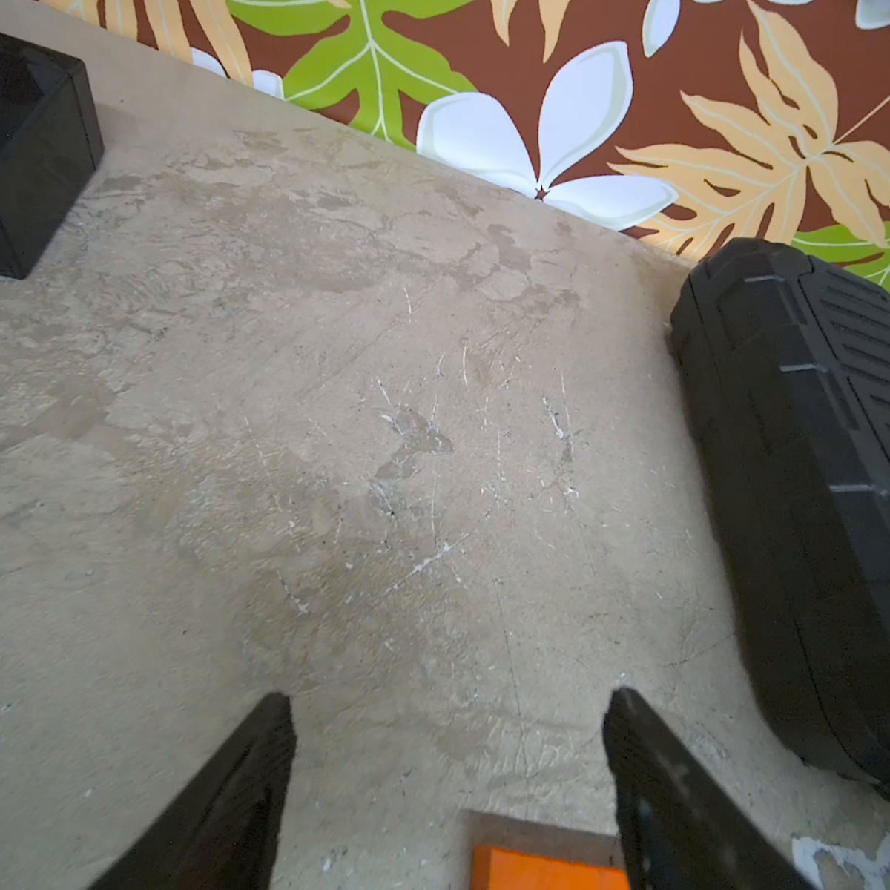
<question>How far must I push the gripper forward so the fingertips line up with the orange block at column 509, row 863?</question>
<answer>18 mm</answer>
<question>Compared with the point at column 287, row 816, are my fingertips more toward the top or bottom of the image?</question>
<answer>top</answer>
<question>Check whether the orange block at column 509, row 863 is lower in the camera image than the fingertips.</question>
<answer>yes</answer>
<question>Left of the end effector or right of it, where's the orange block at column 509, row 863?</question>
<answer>right</answer>
